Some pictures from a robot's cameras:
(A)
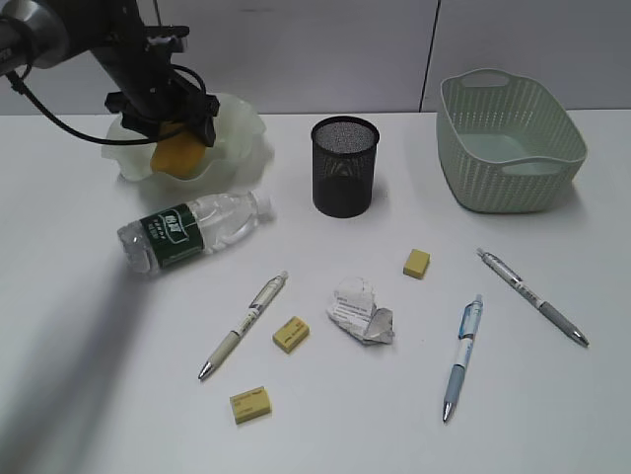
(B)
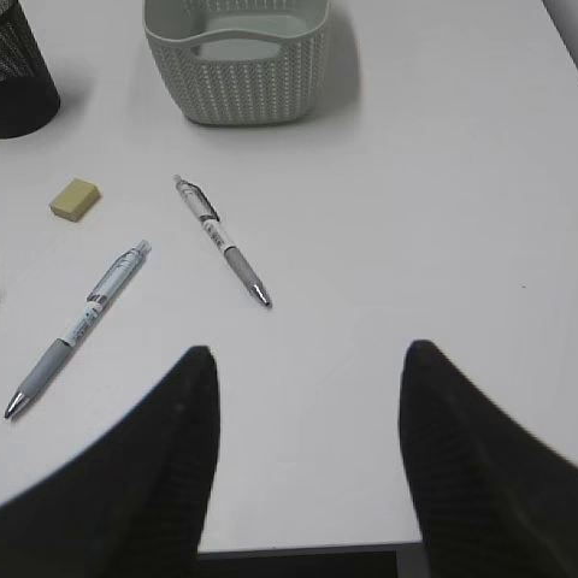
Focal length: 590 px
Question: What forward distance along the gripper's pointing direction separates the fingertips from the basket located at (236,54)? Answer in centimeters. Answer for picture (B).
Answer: 40.2 cm

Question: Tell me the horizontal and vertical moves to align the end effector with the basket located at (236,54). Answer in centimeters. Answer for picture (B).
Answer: left by 5.2 cm and up by 3.2 cm

